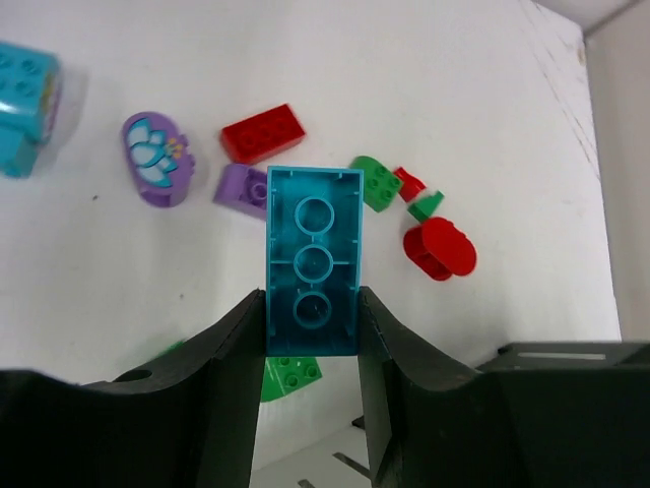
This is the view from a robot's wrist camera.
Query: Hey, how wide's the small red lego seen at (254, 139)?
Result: 3.6 cm.
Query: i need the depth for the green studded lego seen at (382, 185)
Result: 35.8 cm.
